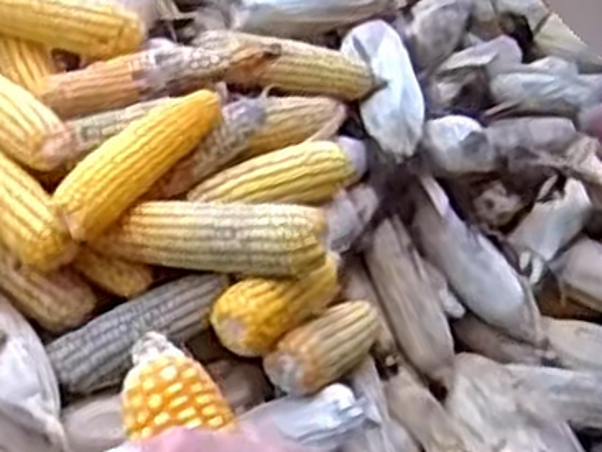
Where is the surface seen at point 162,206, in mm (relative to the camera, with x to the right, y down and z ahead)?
(-108, -15, 903)

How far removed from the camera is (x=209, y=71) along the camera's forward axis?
101.9cm

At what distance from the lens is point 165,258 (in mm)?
903

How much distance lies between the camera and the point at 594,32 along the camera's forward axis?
128.8 cm

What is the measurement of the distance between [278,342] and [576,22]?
0.592 m

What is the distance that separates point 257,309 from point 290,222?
0.070m

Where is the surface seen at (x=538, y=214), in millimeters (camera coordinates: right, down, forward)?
(232, -12, 1141)

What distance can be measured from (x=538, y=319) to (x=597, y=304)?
0.197 feet

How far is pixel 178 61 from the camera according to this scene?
1.011 meters

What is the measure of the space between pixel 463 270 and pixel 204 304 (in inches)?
11.68

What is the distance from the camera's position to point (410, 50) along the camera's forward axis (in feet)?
3.860

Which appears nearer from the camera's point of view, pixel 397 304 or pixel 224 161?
pixel 224 161

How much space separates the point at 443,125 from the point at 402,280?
0.497ft

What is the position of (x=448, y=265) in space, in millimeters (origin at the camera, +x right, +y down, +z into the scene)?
(140, 37, 1112)

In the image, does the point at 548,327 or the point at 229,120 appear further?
the point at 548,327

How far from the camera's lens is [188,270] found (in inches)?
36.46

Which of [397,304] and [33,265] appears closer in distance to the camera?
[33,265]

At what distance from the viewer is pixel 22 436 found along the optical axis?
0.882 m

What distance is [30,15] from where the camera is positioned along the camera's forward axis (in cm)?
100.9

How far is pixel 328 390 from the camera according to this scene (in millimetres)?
917

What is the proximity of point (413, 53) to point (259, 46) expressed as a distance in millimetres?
218
